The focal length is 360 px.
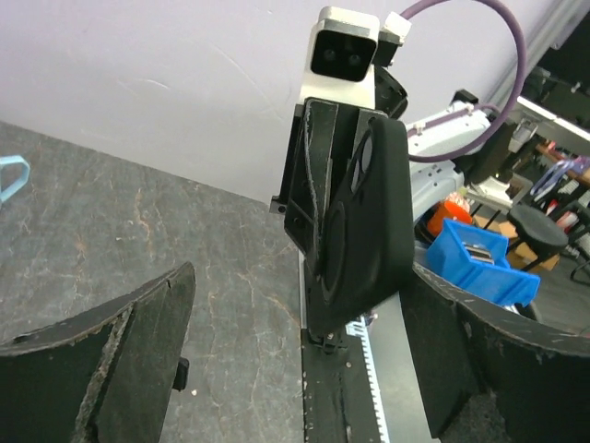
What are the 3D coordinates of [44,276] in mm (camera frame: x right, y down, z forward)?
(-355, 74, 496)

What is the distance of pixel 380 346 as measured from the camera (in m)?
0.637

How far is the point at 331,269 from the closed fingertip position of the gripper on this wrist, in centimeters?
4.9

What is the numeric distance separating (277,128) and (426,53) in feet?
1.095

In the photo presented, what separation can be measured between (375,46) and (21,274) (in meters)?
0.529

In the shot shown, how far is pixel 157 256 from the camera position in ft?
1.973

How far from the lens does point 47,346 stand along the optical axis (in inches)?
2.60

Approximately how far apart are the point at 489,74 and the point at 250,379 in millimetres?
730

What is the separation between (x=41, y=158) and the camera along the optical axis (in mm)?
670

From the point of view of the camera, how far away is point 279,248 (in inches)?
29.08

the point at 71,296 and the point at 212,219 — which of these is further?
the point at 212,219

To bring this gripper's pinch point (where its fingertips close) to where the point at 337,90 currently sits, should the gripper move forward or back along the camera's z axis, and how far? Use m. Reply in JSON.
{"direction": "forward", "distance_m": 0.115}

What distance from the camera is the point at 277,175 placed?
85.1 centimetres

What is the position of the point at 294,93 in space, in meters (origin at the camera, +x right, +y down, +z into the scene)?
(-0.012, -0.264, 0.740)

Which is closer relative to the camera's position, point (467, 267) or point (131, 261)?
point (131, 261)

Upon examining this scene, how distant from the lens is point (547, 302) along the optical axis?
2.640 metres

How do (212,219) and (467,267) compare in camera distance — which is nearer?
(212,219)

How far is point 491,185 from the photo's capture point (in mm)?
1377

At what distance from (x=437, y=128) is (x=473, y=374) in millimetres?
423

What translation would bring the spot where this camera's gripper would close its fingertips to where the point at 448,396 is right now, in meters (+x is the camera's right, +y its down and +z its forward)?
(0.042, 0.029, -0.051)

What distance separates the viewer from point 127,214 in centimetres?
64.5

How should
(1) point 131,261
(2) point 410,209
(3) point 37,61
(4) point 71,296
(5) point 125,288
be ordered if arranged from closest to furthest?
(2) point 410,209 < (4) point 71,296 < (5) point 125,288 < (1) point 131,261 < (3) point 37,61

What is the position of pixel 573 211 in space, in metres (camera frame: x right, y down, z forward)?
(2.441, -0.098, 3.191)

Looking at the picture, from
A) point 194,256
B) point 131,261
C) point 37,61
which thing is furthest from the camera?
point 37,61

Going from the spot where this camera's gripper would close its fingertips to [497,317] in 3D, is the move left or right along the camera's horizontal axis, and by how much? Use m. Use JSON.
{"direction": "right", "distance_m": 0.050}

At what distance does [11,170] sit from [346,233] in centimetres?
59.4

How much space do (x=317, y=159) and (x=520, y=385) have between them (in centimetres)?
19.7
